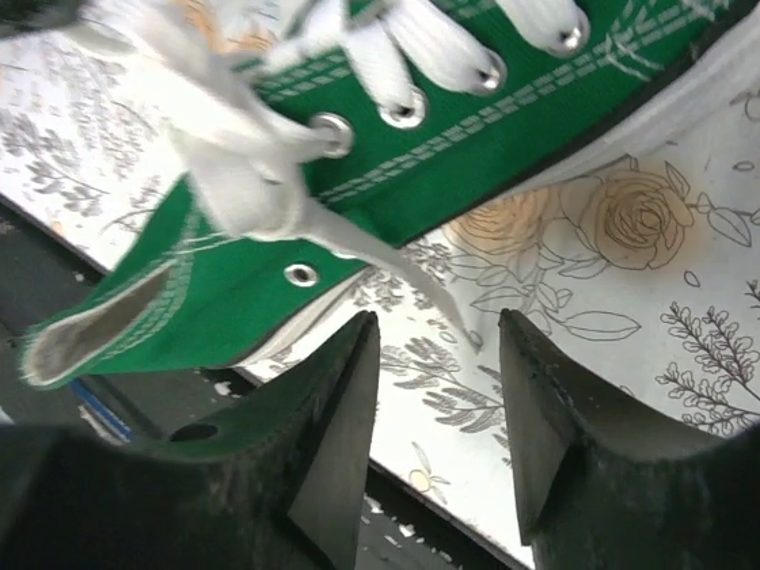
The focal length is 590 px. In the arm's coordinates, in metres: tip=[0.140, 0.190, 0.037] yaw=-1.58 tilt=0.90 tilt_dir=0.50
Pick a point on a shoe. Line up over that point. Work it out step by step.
Shoe: pixel (425, 102)
Going straight down, the gripper lands at: (496, 299)
Offset right in the picture ≈ 0.012 m (as if seen from straight overhead; perspective puts the point's pixel left of the landing spot)
Offset up in the picture ≈ 0.052 m
Picture right, in the arm's axes = (cos(yaw), sin(yaw)) = (cos(-1.58), sin(-1.58)) = (-0.009, -1.000)
Picture up, in the arm's axes = (-sin(yaw), cos(yaw)) = (1.000, -0.009)
Move = offset right × picture right + offset up × picture up = 0.012 × (-0.009, -1.000) + 0.052 × (1.000, -0.009) = (0.052, -0.012) m
New position = tip + move = (0.140, 0.190) + (0.052, -0.012) = (0.192, 0.178) m
Distance to move = √(0.052² + (-0.012)²) = 0.053 m
Already lined up (within 0.02 m)? 0.053 ≥ 0.02, so no
